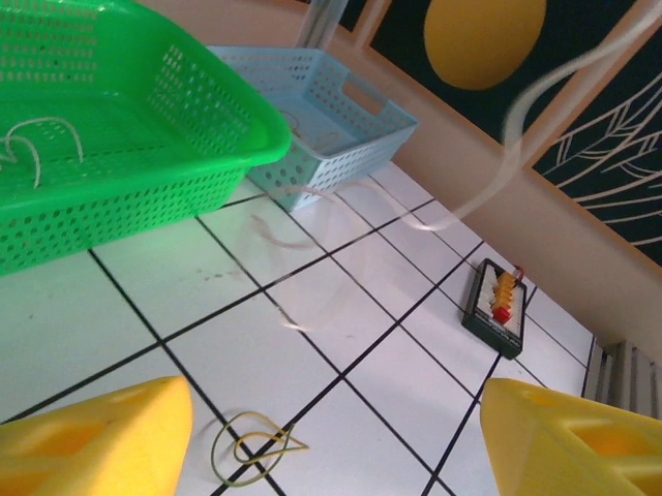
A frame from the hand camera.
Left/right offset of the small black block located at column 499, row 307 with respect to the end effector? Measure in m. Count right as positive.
0.191
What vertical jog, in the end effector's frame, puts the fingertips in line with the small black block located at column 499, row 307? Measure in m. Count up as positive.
-0.193
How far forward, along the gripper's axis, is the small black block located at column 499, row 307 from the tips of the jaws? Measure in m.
0.321
